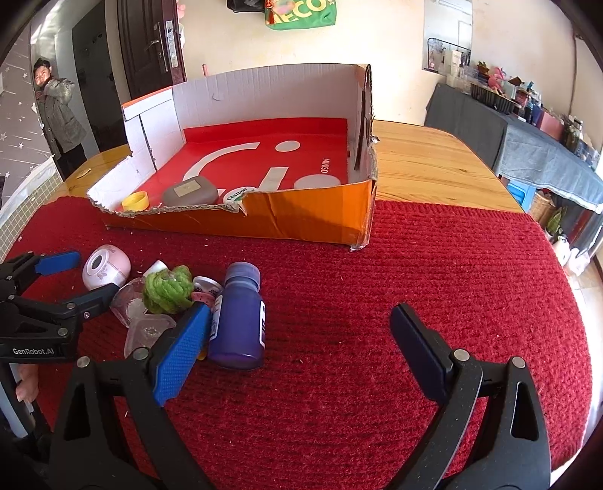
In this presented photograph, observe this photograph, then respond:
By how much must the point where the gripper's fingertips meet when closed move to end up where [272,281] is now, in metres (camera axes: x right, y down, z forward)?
(-0.018, -0.012, 0.008)

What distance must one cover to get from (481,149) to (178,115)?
847mm

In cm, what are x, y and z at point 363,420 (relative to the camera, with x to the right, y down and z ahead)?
(2.9, 8.1, 8.0)

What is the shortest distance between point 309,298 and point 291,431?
2.87 inches

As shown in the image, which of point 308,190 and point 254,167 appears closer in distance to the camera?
point 308,190

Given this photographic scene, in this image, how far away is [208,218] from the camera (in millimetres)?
134

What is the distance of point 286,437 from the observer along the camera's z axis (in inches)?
2.99

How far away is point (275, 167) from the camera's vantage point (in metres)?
0.232

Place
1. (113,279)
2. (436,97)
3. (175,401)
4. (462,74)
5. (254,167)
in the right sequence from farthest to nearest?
(436,97) → (462,74) → (254,167) → (113,279) → (175,401)

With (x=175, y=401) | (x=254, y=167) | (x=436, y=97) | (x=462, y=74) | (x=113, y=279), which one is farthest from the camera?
(x=436, y=97)

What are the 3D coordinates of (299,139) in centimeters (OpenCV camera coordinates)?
(-0.1, -12.7, 27.4)

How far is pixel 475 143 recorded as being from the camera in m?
0.589

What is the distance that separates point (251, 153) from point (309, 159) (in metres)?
0.074

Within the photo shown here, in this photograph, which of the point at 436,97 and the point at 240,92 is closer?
the point at 240,92

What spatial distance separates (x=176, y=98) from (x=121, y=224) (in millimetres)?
207

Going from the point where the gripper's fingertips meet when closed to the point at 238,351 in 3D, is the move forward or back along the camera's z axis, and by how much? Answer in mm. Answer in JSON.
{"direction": "back", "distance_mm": 41}

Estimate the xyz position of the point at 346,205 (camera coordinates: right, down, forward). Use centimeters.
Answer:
(2.5, -1.9, 12.2)

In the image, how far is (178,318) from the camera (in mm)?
113

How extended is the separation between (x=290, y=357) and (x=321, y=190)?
84 mm

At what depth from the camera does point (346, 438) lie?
0.074 metres

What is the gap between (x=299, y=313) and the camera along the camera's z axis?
0.122 meters

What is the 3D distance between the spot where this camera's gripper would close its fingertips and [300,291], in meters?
0.008

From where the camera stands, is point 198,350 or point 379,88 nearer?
point 198,350

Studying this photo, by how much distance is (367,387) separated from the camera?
9.1cm

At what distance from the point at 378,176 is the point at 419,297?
0.143m

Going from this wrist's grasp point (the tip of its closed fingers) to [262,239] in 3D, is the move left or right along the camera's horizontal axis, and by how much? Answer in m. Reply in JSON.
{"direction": "left", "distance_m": 0.028}

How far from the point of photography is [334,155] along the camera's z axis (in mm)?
241
